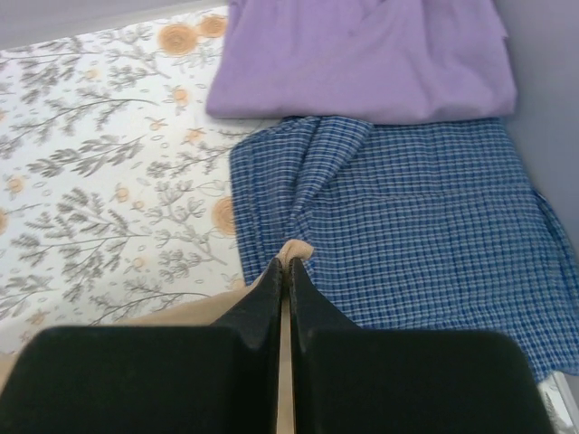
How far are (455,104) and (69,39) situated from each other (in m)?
0.390

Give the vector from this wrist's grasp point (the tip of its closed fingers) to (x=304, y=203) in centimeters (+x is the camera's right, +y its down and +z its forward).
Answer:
(1.3, -3.3, 14.2)

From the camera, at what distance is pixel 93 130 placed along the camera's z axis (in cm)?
34.7

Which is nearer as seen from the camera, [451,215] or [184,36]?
[451,215]

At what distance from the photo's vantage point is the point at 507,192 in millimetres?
332

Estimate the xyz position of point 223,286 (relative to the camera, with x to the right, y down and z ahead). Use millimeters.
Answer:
(-60, 59, 323)

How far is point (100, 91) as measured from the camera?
0.356 meters

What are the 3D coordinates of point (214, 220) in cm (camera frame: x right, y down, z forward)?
(-7.1, -0.1, 33.5)

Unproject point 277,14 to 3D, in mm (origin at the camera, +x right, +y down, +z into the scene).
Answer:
(-13, -216, 368)

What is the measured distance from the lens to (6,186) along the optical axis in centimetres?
32.9

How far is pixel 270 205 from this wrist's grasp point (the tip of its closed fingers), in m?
0.171

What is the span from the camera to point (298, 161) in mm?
312

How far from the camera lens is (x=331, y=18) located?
0.371 metres

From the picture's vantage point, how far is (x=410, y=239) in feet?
1.044

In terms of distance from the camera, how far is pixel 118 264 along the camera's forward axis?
1.052 ft

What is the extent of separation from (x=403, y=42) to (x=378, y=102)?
6.3 cm

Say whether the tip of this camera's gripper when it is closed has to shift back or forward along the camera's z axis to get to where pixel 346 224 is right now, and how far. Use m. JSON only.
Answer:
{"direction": "forward", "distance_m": 0.172}

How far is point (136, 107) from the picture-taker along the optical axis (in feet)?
1.165

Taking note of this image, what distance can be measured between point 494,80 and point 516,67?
4.4 centimetres

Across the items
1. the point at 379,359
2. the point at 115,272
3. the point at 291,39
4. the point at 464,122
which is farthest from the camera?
the point at 291,39

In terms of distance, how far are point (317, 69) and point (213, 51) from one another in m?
0.123

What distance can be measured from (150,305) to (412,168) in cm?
26.8

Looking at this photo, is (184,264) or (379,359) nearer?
(379,359)

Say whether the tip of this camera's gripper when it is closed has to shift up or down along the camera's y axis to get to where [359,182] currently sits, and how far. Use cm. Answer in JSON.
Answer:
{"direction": "up", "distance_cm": 5.5}

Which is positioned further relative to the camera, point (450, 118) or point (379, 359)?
point (450, 118)

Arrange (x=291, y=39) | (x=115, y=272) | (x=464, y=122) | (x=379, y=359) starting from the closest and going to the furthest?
(x=379, y=359) < (x=115, y=272) < (x=464, y=122) < (x=291, y=39)

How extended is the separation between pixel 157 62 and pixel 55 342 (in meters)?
0.395
